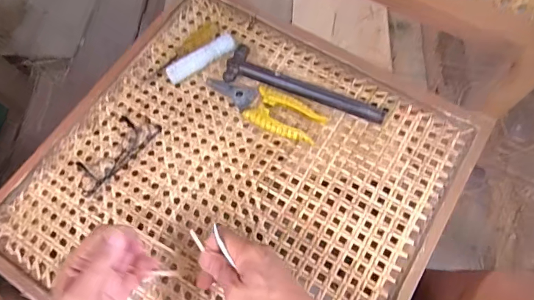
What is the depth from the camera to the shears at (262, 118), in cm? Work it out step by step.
Edge pixels: (207, 79), (326, 122)
True size across the line of sight ≈ 16.6 cm
Apparent size = √((326 - 207)² + (122 - 79)²) = 127 px
Focal length ≈ 390 px
Distance from the camera = focal length · true size / apparent size = 390 · 16.6 / 127 = 51.0 cm
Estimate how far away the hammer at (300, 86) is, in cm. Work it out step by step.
Edge pixels: (226, 64), (386, 109)
True size across the line of sight ≈ 22.1 cm
Apparent size = √((386 - 226)² + (109 - 64)²) = 166 px
Distance from the camera = focal length · true size / apparent size = 390 · 22.1 / 166 = 51.9 cm
